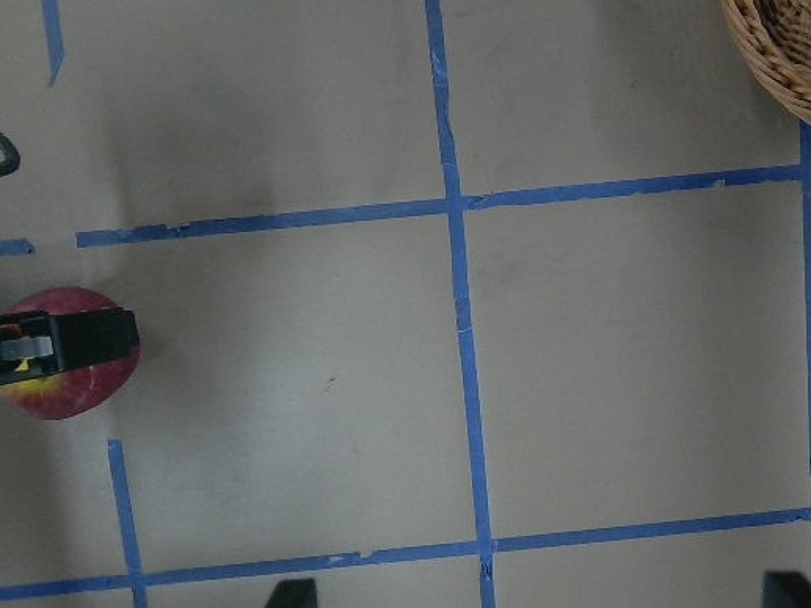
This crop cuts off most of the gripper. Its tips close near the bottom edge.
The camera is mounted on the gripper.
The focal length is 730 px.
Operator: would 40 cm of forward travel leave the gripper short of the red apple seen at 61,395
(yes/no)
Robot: no
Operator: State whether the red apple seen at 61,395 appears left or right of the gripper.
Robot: My answer: left.
